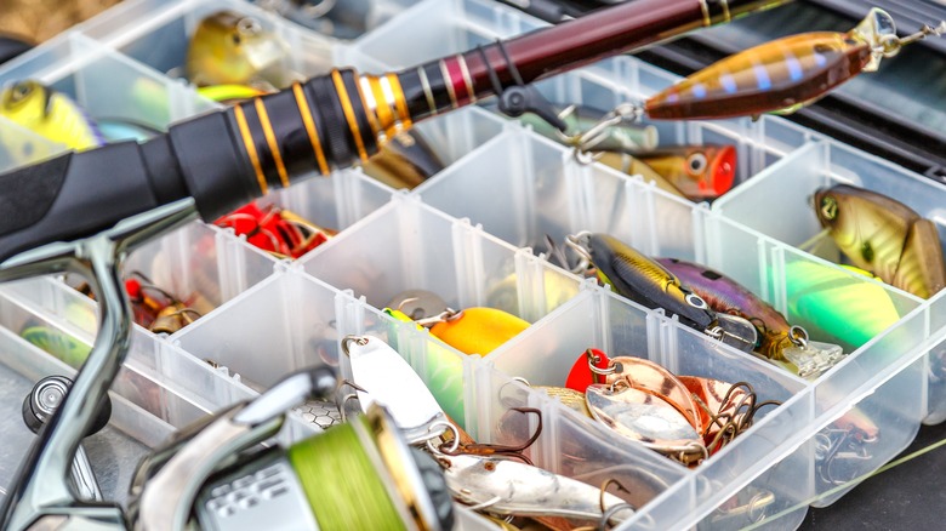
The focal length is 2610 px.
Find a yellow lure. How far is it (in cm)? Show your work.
Location: (479, 330)
Endpoints: (432, 333), (528, 324)
Apparent size = sqrt((528 - 432)**2 + (333 - 324)**2) = 96 px
Physical size ~ 2.5 cm
Depth = focal length * physical size / apparent size = 2610 * 2.5 / 96 = 68.0 cm
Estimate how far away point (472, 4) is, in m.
0.810
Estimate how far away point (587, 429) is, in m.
0.633
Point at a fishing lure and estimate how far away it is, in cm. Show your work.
Location: (784, 72)
Endpoints: (645, 113), (944, 23)
Apparent size = sqrt((944 - 645)**2 + (113 - 23)**2) = 312 px
Physical size ~ 7.7 cm
Depth = focal length * physical size / apparent size = 2610 * 7.7 / 312 = 64.4 cm
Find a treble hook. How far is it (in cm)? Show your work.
Location: (496, 447)
Endpoints: (440, 452), (541, 432)
Apparent size = sqrt((541 - 440)**2 + (452 - 432)**2) = 103 px
Physical size ~ 2.5 cm
Depth = focal length * physical size / apparent size = 2610 * 2.5 / 103 = 63.3 cm
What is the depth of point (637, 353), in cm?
67.9
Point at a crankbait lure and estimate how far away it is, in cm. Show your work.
Location: (659, 287)
Endpoints: (569, 237), (753, 346)
Apparent size = sqrt((753 - 569)**2 + (346 - 237)**2) = 214 px
Physical size ~ 5.5 cm
Depth = focal length * physical size / apparent size = 2610 * 5.5 / 214 = 67.1 cm
